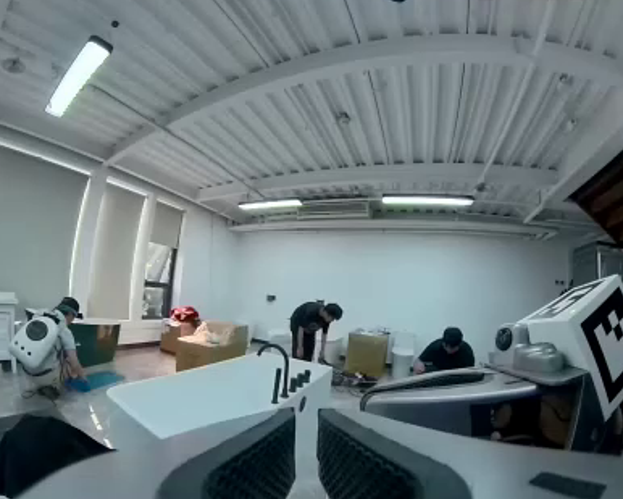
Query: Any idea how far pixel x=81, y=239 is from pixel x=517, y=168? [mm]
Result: 5825 mm
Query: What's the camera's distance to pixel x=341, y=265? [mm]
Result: 4830 mm
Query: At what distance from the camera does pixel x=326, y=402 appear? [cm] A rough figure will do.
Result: 184 cm
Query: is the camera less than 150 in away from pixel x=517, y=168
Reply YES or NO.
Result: YES
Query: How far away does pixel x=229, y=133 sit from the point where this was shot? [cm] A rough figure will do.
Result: 279 cm
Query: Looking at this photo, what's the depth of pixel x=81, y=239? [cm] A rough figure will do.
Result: 273 cm
